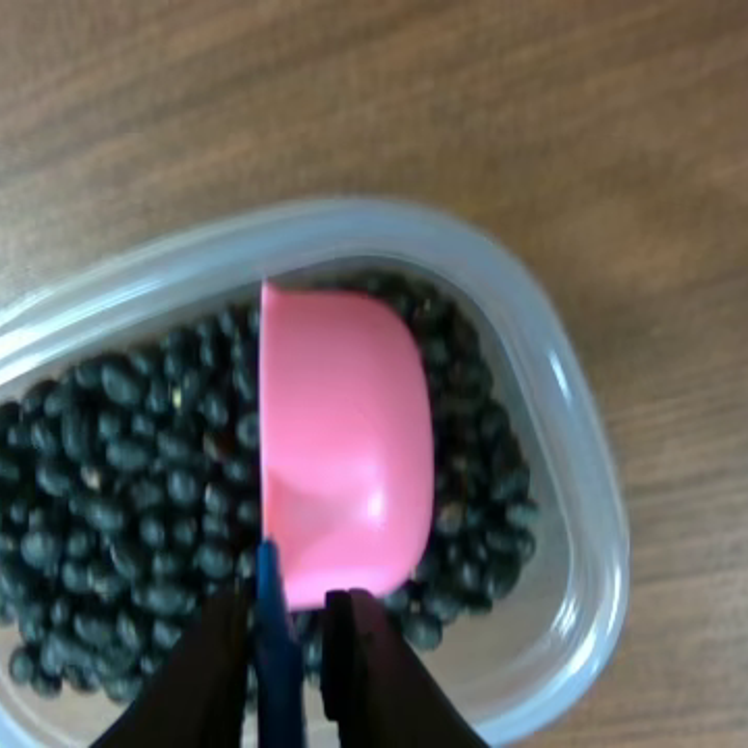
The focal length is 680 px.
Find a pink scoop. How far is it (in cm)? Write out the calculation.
Pixel: (345, 402)
Edge pixels: (263, 446), (431, 442)
Apparent size = sqrt((431 - 263)^2 + (446 - 442)^2) = 168 px
Real size: about 3.4 cm
Depth = focal length * real size / apparent size = 680 * 3.4 / 168 = 13.8 cm
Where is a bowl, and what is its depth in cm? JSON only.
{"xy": [516, 663], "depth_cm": 14.4}
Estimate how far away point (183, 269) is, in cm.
13.7
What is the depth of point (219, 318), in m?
0.165
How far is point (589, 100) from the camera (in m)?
0.181
